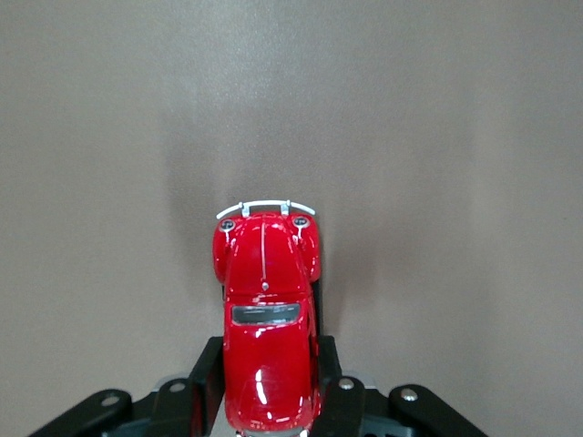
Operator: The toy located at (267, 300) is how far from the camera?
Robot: About 134 mm.
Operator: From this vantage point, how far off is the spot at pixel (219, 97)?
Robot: About 160 mm.
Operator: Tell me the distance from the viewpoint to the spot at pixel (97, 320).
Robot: About 172 mm.
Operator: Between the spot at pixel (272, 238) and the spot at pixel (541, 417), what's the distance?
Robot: About 161 mm.
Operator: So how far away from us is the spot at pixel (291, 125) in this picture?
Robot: About 161 mm.
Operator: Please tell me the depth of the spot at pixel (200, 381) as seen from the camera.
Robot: About 124 mm.
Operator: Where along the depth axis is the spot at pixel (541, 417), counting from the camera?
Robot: About 172 mm.
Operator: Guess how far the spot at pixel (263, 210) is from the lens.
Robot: About 164 mm.
